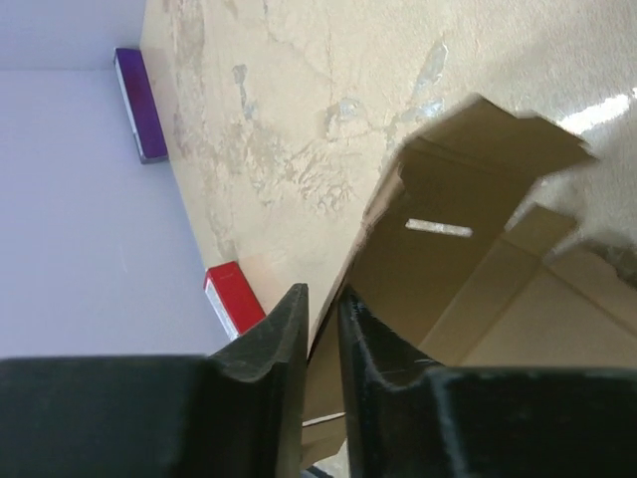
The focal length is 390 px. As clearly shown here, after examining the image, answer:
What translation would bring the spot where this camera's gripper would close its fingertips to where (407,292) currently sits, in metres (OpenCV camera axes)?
(0.031, 0.000, -0.004)

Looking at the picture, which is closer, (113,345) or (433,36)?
(433,36)

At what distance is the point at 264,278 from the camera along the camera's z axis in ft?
1.560

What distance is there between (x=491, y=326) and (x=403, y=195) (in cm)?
10.7

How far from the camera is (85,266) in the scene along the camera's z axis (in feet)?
2.062

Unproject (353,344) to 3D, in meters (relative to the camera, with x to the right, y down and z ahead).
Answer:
(0.006, 0.023, 0.089)

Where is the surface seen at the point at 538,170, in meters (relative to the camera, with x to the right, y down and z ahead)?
(0.073, -0.026, 0.134)

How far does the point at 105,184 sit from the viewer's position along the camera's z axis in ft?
2.180

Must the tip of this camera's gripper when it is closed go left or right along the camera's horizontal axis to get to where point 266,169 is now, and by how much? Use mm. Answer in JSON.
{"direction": "left", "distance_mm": 60}

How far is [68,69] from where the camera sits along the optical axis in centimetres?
66.9

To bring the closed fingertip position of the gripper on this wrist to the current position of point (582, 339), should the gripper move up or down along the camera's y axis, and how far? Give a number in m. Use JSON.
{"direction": "down", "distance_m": 0.024}

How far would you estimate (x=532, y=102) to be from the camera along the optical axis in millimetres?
173

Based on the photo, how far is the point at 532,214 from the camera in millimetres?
165

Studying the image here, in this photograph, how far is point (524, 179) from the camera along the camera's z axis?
0.133 m

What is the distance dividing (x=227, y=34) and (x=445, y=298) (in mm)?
361

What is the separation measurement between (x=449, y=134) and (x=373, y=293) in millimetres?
58

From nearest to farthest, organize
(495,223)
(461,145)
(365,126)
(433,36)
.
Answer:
1. (461,145)
2. (495,223)
3. (433,36)
4. (365,126)

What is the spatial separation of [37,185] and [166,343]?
0.326 meters

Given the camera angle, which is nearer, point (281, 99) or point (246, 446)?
point (246, 446)

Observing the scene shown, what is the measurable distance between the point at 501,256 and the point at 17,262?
68.9 cm

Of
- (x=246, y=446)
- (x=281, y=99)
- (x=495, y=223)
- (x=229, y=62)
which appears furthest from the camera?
(x=229, y=62)

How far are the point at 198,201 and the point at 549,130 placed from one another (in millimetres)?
559

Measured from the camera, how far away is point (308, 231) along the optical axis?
36.2 centimetres

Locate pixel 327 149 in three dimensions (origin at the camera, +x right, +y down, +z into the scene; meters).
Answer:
(0.001, -0.074, 0.305)

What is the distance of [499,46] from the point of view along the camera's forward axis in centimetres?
17.8

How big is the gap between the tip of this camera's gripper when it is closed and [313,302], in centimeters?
24.4

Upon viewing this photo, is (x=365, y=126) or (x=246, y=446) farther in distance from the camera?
(x=365, y=126)
